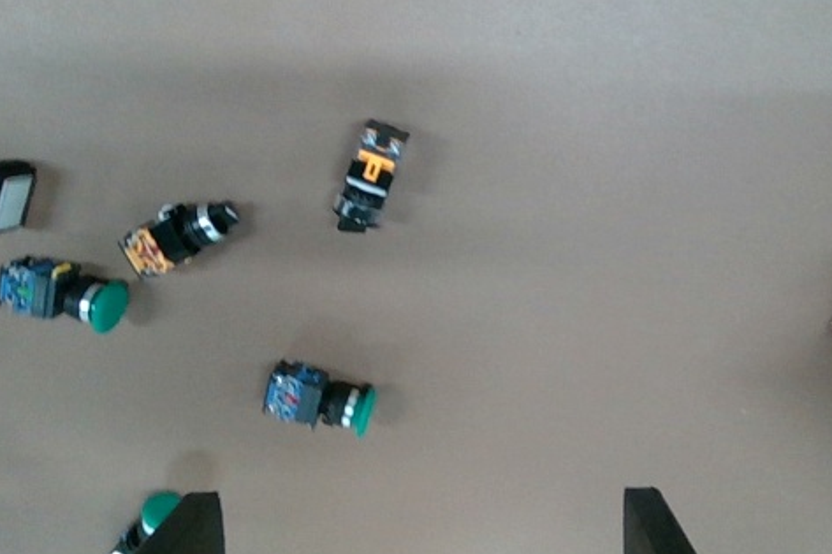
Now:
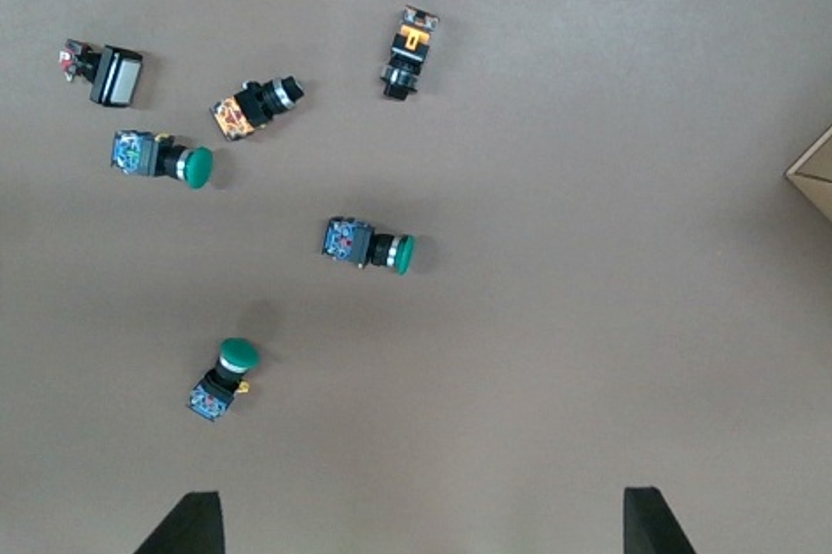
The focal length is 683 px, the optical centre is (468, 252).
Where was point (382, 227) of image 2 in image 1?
[337, 373]
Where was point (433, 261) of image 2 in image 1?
[398, 412]
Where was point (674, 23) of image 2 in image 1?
[706, 144]
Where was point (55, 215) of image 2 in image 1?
out of view
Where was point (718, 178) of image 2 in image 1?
[749, 327]
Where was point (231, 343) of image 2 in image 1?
[155, 500]
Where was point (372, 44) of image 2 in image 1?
[324, 159]
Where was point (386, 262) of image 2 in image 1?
[340, 423]
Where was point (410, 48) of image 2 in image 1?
[370, 179]
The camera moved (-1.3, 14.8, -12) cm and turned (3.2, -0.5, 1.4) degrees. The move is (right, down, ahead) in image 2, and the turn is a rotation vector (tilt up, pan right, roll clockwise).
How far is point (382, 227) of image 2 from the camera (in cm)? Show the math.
Match in image 1: (337, 373)
Lens distortion: small
With the camera's turn undone = (337, 373) rotated by (-3.2, 0.5, -1.4) degrees = (345, 416)
Disparity in y = 416 - 227 = 189 px
Pixels from centre = 416 - 252 = 164 px
Depth = (focal length · move down - pixels from centre · move ahead) / disparity = (683 · 14.8 - 164 · (-12)) / 189 = (10108.4 - (-1968)) / 189 = 12076.4 / 189 = 63.9 cm
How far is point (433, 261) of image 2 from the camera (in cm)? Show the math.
Match in image 1: (398, 412)
Lens distortion: small
With the camera's turn undone = (398, 412) rotated by (-3.2, 0.5, -1.4) degrees = (407, 454)
Disparity in y = 454 - 261 = 193 px
Pixels from centre = 454 - 252 = 202 px
Depth = (focal length · move down - pixels from centre · move ahead) / disparity = (683 · 14.8 - 202 · (-12)) / 193 = (10108.4 - (-2424)) / 193 = 12532.4 / 193 = 64.9 cm
